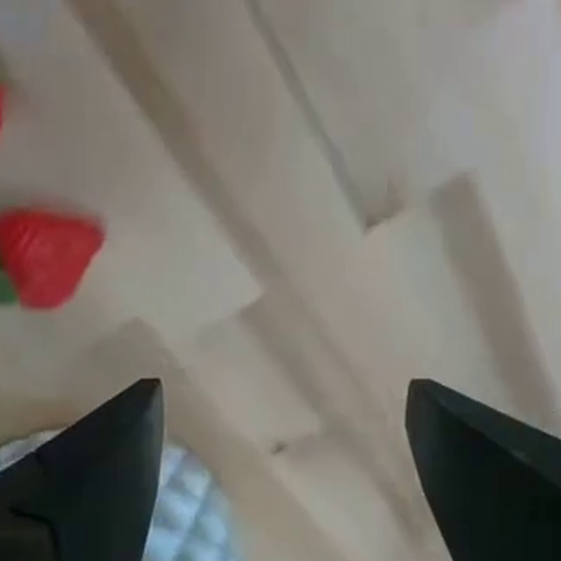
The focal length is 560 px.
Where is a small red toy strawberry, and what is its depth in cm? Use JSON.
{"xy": [36, 248], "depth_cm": 17.2}
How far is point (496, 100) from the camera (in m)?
0.19
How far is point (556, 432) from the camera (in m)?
0.28
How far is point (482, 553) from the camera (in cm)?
8.1
